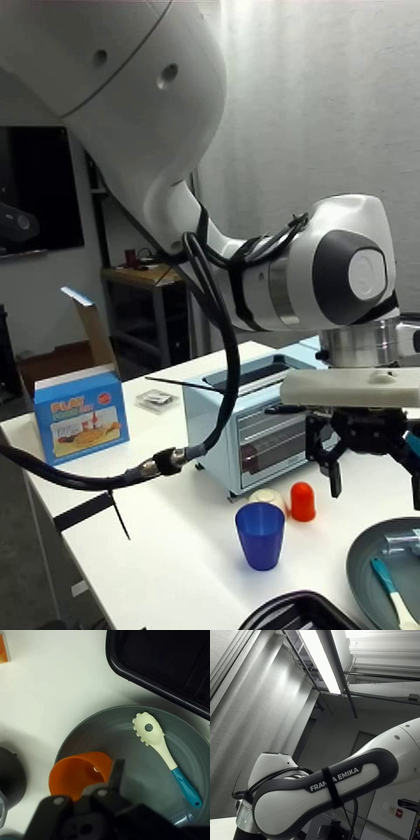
excess range of the grey plate at (x=132, y=733) relative to pixel (x=202, y=717)	54mm.
the orange cup at (x=74, y=775) z-depth	373mm.
viewer distance to pixel (x=144, y=759)	373mm.
pixel (x=201, y=712) z-depth	312mm.
distance from camera to pixel (x=200, y=699)	334mm.
farther one between pixel (x=5, y=715) and pixel (x=187, y=791)	Pixel (x=5, y=715).
the orange cup at (x=74, y=775) ↔ the grey plate at (x=132, y=733) distance	104mm.
spatial distance pixel (x=5, y=715) to pixel (x=144, y=759)	236mm.
